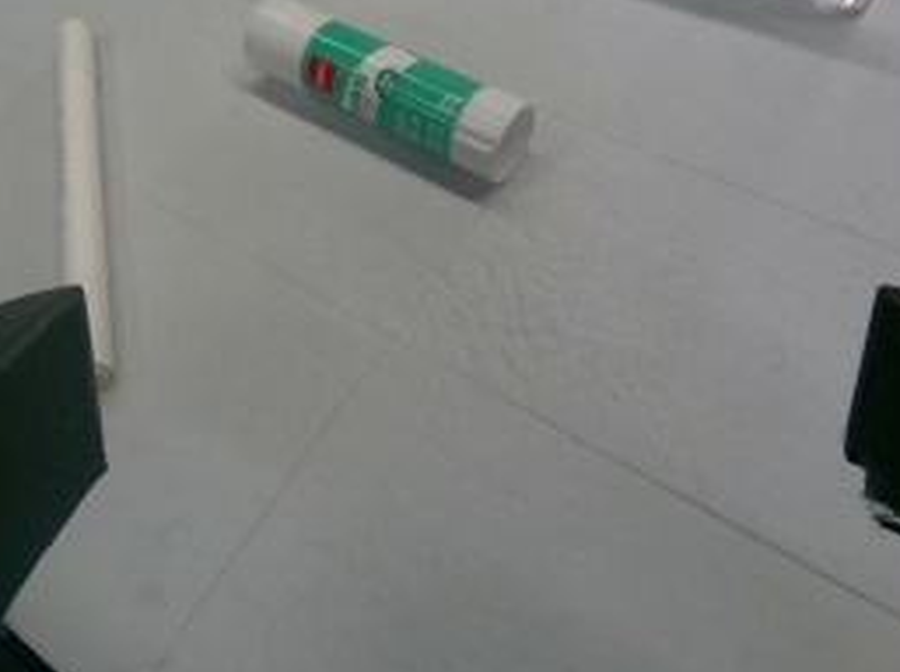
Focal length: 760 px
How wide does the hand have to open to take the glue stick @ [414, 99]?

23 millimetres

Tell me the distance from the viewpoint to the glue stick @ [414, 99].

222 millimetres

What distance separates the white stick @ [85, 246] from the camera?

220 millimetres

